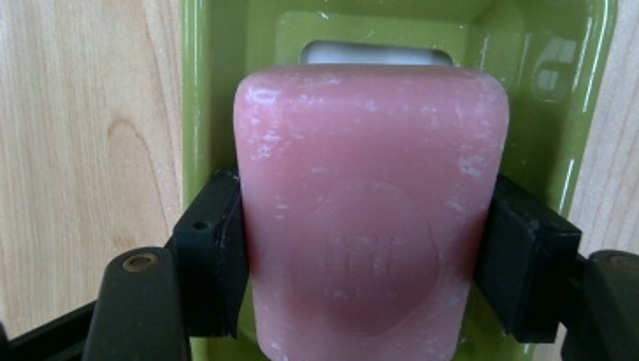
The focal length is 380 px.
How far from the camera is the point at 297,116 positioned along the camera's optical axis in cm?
6.7

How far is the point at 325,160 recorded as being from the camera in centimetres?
6.8

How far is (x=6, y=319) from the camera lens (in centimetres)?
14.4

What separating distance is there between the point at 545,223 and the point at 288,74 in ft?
0.17

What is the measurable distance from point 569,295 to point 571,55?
2.10 inches

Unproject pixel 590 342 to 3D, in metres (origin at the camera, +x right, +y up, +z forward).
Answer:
(0.043, -0.026, 0.060)

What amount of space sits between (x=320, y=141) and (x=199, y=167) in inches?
1.33

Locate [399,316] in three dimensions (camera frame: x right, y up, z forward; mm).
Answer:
(17, -29, 80)

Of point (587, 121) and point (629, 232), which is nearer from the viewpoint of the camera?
point (587, 121)

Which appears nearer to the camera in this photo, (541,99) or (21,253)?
(541,99)

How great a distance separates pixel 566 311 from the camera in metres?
0.07

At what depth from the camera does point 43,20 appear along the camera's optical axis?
0.392ft

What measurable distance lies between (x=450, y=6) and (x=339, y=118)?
0.06 metres

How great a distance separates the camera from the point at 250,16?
9.9cm

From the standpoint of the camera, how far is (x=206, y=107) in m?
0.09

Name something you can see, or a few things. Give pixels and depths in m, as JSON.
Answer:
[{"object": "green soap dish", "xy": [209, 83], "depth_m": 0.087}]

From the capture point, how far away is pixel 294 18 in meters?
0.11

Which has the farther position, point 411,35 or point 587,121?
point 411,35
